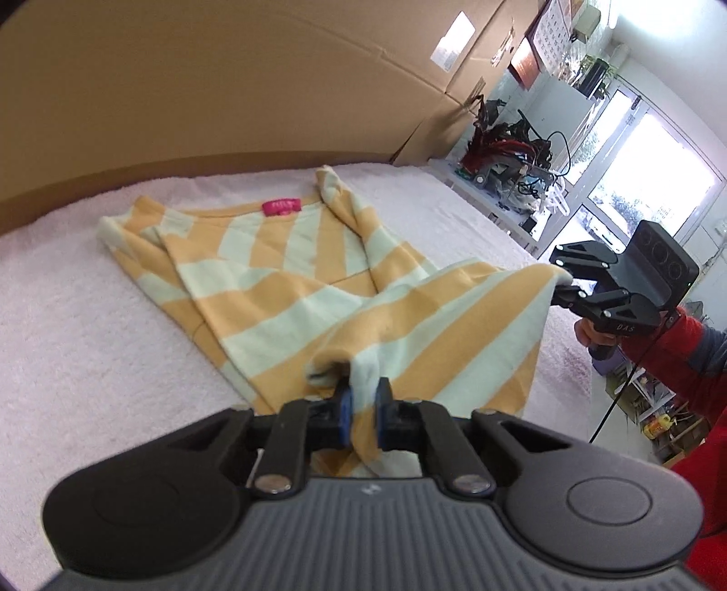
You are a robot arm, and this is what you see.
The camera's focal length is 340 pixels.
**Could you work out the distance between the pink label at (x=281, y=207) and the spot at pixel (x=386, y=256), in cm?**
Looks like 10.1cm.

**I need the actual distance from the pink towel-covered table at (x=82, y=328) to the spot at pixel (x=545, y=245), not the on-screen one. (in cm)**
Close to 247.5cm.

**How far off is the spot at pixel (x=545, y=245) from whoever took this picture, in cm?**
215.3cm or so.

**What's the camera's distance to the pink towel-covered table at (x=82, y=328), in cm?**
Estimated at 13.1cm.

**Give the depth of the pink label at (x=281, y=207) relative to the camera. (in cm)**
The pink label at (x=281, y=207) sits about 27.7cm away.

